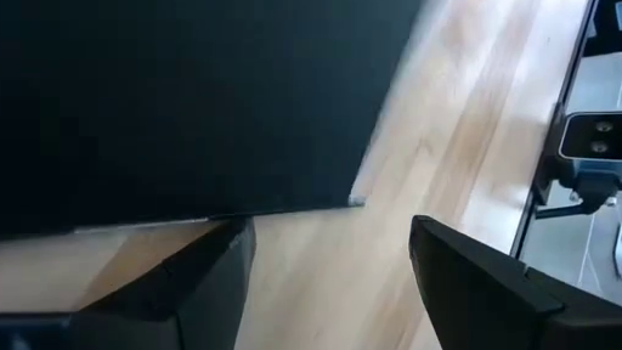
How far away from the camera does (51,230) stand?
0.214ft

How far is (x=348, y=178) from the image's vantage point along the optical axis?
0.114 m

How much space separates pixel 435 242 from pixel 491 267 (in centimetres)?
1.7

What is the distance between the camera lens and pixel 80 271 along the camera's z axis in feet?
0.228

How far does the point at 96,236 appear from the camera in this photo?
0.070 meters

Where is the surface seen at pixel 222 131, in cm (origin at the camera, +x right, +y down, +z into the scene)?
(-1.9, -0.9, 8.5)

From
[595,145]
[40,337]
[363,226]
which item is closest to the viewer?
[40,337]

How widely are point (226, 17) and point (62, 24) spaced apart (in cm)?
3.1

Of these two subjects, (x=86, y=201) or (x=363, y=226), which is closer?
(x=86, y=201)

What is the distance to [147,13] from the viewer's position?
0.072 meters

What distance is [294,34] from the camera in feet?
0.310

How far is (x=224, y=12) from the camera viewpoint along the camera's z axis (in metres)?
0.082

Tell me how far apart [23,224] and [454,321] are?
0.274 ft

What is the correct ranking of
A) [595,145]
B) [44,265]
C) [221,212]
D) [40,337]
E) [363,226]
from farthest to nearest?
1. [595,145]
2. [363,226]
3. [221,212]
4. [44,265]
5. [40,337]

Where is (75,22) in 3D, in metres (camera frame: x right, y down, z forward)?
(-0.040, -0.026, 0.064)

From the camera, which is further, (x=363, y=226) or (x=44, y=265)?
(x=363, y=226)

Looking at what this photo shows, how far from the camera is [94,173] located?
6.9cm

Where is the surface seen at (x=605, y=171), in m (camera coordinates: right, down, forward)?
(0.154, -0.002, 0.210)

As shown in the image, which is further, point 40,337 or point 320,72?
point 320,72

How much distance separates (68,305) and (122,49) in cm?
4.7

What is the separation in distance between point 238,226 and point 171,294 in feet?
0.104

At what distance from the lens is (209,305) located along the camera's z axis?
73 millimetres

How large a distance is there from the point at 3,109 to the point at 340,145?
7.6 centimetres
